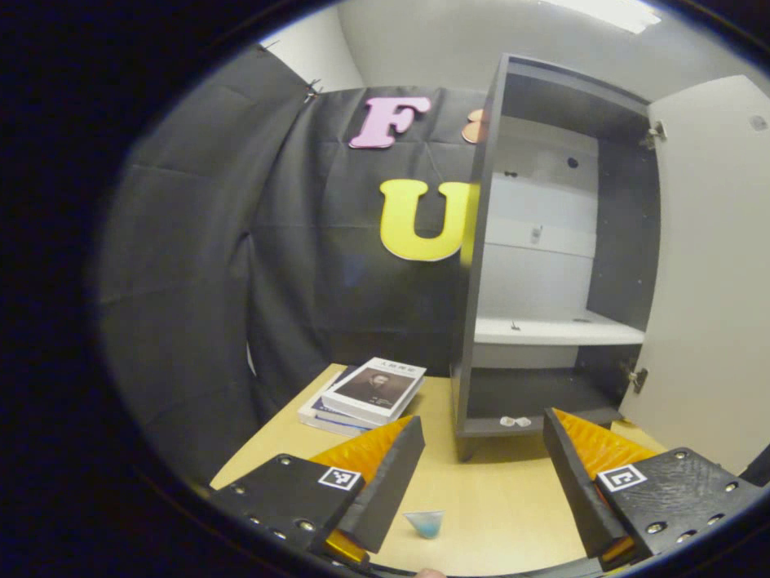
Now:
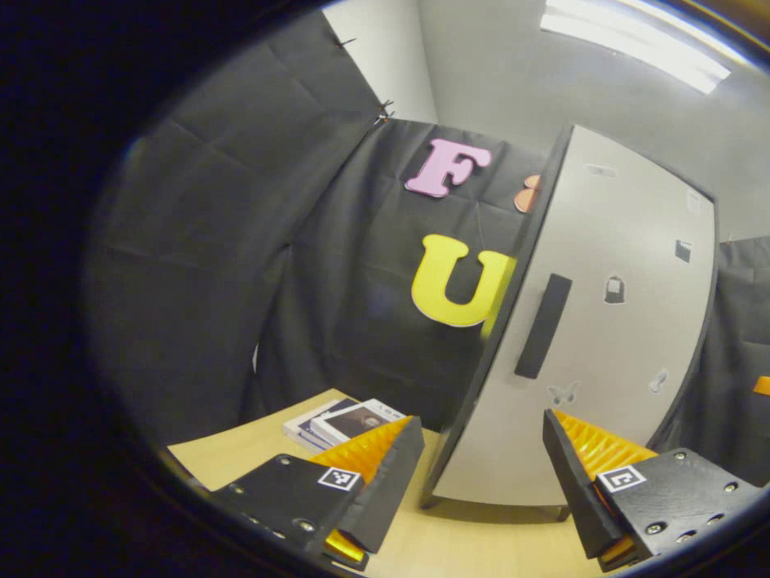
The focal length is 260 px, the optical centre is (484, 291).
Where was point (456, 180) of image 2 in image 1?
[400, 128]
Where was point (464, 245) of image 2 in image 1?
[422, 183]
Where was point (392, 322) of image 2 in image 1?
[369, 275]
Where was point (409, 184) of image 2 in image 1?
[353, 143]
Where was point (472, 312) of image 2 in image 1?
[446, 243]
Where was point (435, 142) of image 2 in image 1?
[371, 101]
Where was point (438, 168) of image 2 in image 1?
[379, 122]
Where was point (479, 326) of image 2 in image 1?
[457, 256]
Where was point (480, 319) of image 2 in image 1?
[456, 247]
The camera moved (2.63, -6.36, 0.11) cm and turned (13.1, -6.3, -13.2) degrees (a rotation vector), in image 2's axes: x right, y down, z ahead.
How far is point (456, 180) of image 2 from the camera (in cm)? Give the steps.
Same point in image 1: (400, 128)
Lens distortion: too large to triangulate
Estimated depth ≈ 96.8 cm
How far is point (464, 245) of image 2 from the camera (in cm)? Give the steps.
Same point in image 1: (422, 183)
Lens distortion: too large to triangulate
Estimated depth ≈ 91.6 cm
